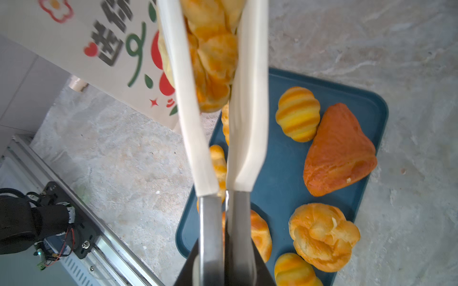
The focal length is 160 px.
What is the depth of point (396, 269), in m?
0.245
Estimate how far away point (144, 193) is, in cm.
35.8
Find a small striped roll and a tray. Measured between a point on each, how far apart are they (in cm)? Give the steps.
Small striped roll: pixel (298, 112), depth ≈ 25.4 cm
Tray: pixel (280, 193), depth ≈ 28.9 cm
Gap across the image ≈ 12.8 cm
Depth gap = 28.9 − 25.4 = 3.5 cm
Straight-line distance = √(gap across the image² + depth gap²) = √(12.8² + 3.5²) = 13.3 cm
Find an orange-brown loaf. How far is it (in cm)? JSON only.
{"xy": [341, 160], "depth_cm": 23.8}
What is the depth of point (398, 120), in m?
0.269
